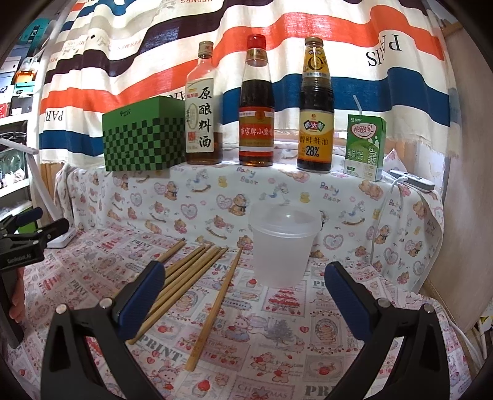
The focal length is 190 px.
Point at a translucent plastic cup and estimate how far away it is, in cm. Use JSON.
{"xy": [285, 230], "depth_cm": 20.6}
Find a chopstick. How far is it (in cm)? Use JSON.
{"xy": [197, 349], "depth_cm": 14.6}
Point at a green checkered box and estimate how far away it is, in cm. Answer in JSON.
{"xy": [142, 134], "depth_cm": 28.0}
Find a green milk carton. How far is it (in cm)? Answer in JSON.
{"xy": [365, 143], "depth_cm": 24.9}
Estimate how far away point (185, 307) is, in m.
0.202
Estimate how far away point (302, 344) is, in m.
0.154
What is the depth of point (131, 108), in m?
0.265
